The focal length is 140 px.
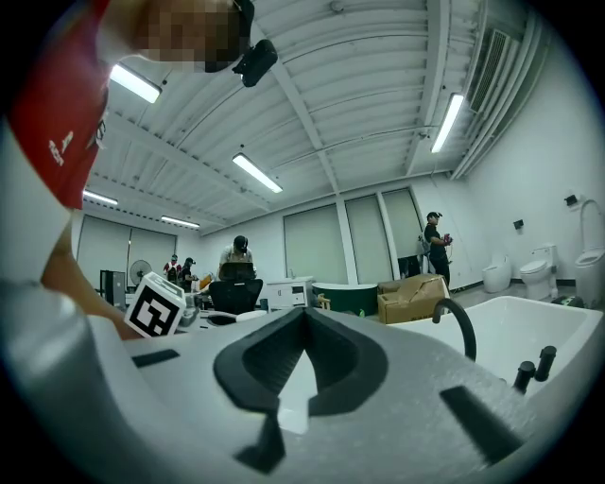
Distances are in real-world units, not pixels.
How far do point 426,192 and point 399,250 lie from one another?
1.553m

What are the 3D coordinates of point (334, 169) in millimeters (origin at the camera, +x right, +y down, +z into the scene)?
(657, -1454, 2783)

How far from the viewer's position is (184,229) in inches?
185.23

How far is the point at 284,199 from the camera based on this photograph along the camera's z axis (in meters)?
3.841

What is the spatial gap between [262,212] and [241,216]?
0.878m

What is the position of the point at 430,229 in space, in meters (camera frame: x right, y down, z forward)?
(2.272, -0.175, 2.041)

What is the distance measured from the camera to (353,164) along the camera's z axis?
2.628 m

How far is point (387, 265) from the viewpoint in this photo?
2.863 meters

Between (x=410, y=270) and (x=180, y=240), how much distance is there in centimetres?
730.0

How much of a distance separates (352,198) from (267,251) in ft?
8.918

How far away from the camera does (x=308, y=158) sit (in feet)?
7.954

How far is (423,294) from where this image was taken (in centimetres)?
131.8

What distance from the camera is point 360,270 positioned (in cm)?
305.7

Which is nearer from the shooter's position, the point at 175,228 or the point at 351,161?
the point at 351,161

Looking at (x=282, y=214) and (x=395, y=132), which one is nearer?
(x=395, y=132)

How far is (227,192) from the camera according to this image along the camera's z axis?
314.1 cm

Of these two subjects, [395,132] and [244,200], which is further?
[244,200]
